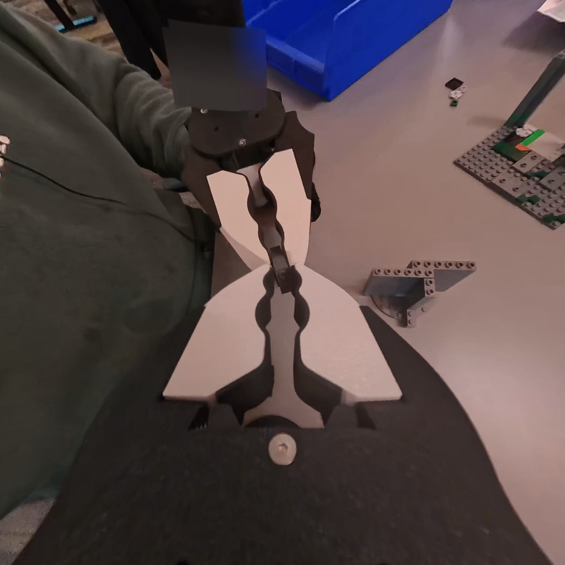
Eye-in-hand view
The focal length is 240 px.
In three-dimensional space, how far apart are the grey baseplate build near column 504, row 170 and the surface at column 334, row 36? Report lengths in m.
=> approx. 0.259 meters
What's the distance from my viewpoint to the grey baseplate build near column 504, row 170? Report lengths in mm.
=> approx. 278 millimeters
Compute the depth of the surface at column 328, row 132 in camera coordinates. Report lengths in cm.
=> approx. 35.0 centimeters
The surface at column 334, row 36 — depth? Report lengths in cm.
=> approx. 28.7 centimeters
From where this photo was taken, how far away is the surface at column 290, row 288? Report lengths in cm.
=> approx. 14.9 centimeters
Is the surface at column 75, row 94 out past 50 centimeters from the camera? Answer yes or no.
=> no
